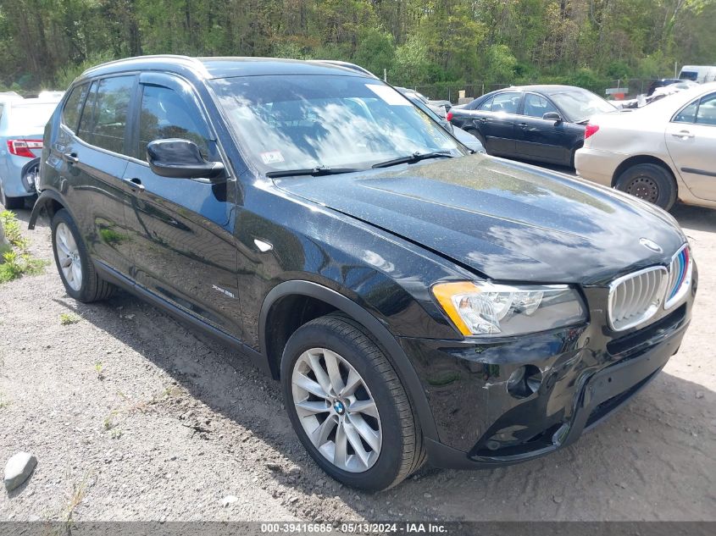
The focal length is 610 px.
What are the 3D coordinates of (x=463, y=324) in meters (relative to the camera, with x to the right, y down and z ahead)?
(0.39, 0.21, 2.25)

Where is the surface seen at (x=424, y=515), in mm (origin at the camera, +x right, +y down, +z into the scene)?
(293, 1081, 2670)

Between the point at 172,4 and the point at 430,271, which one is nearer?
the point at 430,271

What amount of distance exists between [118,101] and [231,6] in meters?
35.2

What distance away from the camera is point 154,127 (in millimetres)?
3748

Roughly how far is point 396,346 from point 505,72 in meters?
40.6

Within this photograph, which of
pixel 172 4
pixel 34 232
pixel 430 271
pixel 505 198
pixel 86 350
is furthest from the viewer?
pixel 172 4

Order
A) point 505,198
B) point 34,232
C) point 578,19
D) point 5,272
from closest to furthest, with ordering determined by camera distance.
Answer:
point 505,198 < point 5,272 < point 34,232 < point 578,19

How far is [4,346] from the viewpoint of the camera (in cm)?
444

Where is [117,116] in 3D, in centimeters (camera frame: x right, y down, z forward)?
(-165, -104, 418)

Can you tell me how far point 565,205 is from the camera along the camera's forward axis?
2.96 metres

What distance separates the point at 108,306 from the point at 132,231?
146 cm

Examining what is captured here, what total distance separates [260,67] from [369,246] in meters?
1.85

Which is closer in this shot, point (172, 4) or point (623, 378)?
point (623, 378)

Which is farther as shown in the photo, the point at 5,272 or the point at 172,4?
the point at 172,4

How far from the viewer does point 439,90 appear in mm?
33688

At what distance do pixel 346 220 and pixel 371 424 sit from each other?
35.3 inches

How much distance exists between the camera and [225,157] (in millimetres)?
3166

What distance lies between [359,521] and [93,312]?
129 inches

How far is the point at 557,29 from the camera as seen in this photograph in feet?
147

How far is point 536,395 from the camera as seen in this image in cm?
226

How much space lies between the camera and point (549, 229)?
2.64m

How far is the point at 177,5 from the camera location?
36.4m
